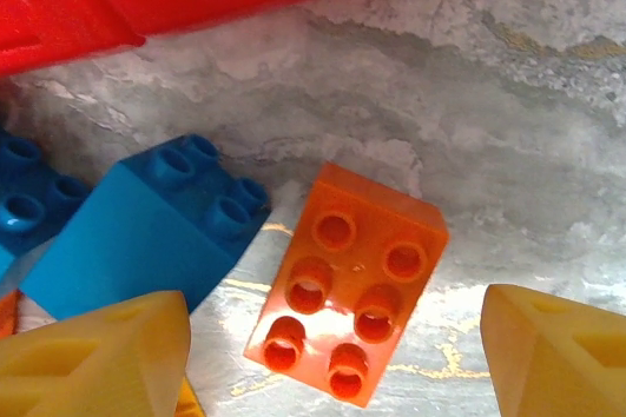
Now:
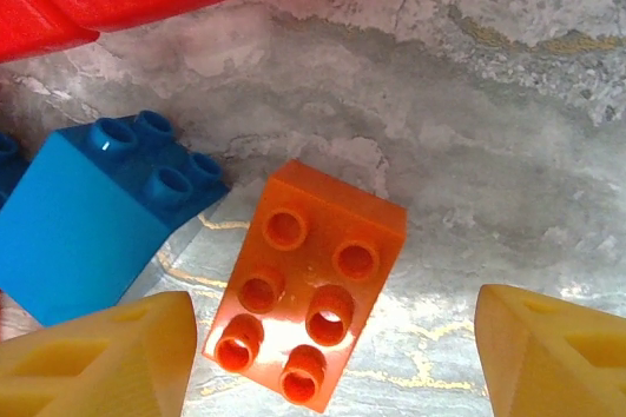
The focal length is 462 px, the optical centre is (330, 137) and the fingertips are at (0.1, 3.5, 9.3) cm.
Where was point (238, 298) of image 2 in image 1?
[285, 300]
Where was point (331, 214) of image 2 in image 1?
[379, 217]
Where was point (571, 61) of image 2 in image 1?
[597, 66]
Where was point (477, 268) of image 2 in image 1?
[506, 263]
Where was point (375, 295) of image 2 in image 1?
[419, 292]
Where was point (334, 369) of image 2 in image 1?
[377, 365]
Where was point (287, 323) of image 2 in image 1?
[333, 322]
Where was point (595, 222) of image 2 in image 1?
[617, 216]
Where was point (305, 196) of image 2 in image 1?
[354, 199]
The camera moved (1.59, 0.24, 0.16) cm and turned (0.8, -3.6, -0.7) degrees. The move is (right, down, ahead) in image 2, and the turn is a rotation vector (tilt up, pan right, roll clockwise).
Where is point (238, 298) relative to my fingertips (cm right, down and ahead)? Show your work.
In image 1: (285, 300)
Lens distortion: small
Corrected for the turn = (285, 300) rotated by (-0.8, 3.6, 0.7) degrees = (312, 306)
Parallax in x = 312 - 238 = 74 px
Pixels from centre = 312 - 330 = -18 px
Depth = (focal length × move right - pixels from centre × move ahead) / parallax = (462 × 1.59 - (-18) × 0.16) / 74 = (734.58 - (-2.88)) / 74 = 737.46 / 74 = 10.0 cm
Right of the camera = (x - centre x) × depth / focal length = (238 - 330) × 10.0 / 462 = -2.0 cm
Down from the camera = (y - centre y) × depth / focal length = (298 - 137) × 10.0 / 462 = 3.5 cm
Offset = (right, down, depth) - fingertips = (-2.0, 3.5, 10.0) - (0.1, 3.5, 9.3) = (-2.1, 0.0, 0.7) cm
Between the fingers? maybe
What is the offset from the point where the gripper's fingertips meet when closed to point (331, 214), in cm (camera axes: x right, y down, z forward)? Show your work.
In image 1: (379, 217)
Lens distortion: small
Corrected for the turn = (379, 217) rotated by (-0.8, 3.6, 0.7) degrees = (408, 225)
Parallax in x = 408 - 331 = 77 px
Pixels from centre = 408 - 330 = 78 px
Depth = (focal length × move right - pixels from centre × move ahead) / parallax = (462 × 1.59 - 78 × 0.16) / 77 = (734.58 - 12.48) / 77 = 722.1 / 77 = 9.4 cm
Right of the camera = (x - centre x) × depth / focal length = (331 - 330) × 9.4 / 462 = 0.0 cm
Down from the camera = (y - centre y) × depth / focal length = (214 - 137) × 9.4 / 462 = 1.6 cm
Offset = (right, down, depth) - fingertips = (0.0, 1.6, 9.4) - (0.1, 3.5, 9.3) = (-0.1, -1.9, 0.1) cm
Between the fingers? maybe
